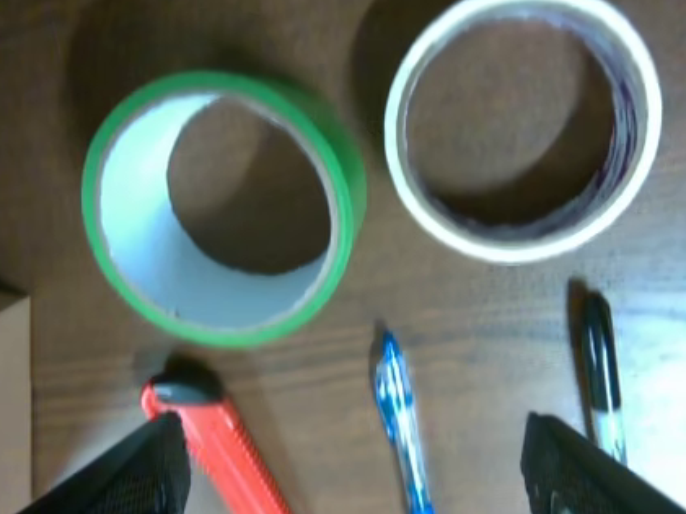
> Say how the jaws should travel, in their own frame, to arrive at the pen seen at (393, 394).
1.4cm to the right, 8.3cm down, 11.0cm forward
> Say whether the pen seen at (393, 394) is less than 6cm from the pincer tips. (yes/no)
no
